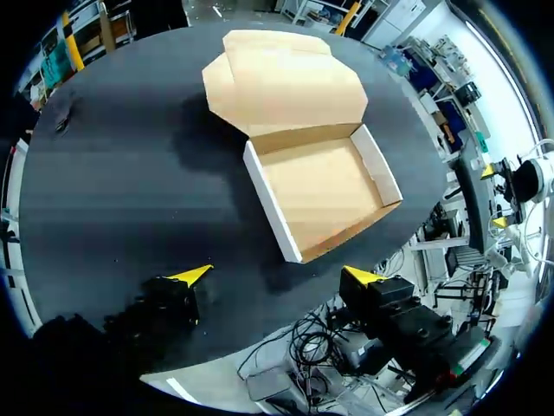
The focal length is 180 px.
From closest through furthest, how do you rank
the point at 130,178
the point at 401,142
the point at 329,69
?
the point at 130,178 < the point at 329,69 < the point at 401,142

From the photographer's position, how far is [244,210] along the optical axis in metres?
0.210

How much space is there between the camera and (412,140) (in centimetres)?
37.4

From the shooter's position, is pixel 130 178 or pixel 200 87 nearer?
pixel 130 178

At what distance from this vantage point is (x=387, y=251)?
26.1 cm

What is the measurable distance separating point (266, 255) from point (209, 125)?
18.4cm

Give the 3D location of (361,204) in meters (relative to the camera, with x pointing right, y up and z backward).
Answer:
(0.126, -0.003, -0.259)

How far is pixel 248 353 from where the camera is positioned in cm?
69.9

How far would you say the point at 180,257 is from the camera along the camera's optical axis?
0.576 ft

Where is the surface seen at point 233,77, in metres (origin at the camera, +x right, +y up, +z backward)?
(-0.052, 0.146, -0.172)

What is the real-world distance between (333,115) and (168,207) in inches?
9.60

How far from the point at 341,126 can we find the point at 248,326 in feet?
0.967

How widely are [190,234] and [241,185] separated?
8.3 cm

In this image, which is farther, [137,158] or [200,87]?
[200,87]

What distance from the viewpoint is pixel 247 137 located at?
23.1 centimetres

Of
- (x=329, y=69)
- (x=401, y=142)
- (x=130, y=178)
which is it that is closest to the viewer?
(x=130, y=178)

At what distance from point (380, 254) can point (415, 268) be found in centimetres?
162.0

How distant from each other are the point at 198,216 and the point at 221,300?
9.9cm

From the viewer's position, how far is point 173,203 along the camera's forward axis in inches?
7.33

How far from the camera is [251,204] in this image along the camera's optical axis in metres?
0.213

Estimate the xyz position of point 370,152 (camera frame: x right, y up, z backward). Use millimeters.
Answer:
(148, 83, -261)

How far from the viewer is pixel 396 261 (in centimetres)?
123.3

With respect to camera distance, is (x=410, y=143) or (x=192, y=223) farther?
(x=410, y=143)
